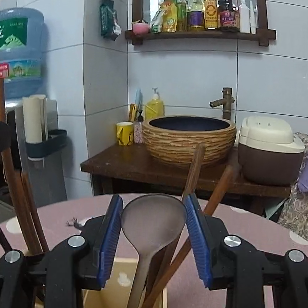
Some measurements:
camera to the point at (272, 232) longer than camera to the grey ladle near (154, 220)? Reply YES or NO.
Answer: YES
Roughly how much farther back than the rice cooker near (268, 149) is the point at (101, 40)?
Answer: about 29.5 centimetres
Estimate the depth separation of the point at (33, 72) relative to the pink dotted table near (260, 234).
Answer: about 33.6 centimetres
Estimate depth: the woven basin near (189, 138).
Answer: about 71.6 centimetres
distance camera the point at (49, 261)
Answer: about 6.5 centimetres
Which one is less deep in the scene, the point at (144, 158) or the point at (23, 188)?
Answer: the point at (23, 188)
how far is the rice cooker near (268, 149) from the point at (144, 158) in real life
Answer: about 49.4 centimetres
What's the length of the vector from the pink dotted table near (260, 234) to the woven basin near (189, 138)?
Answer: about 39.4 centimetres
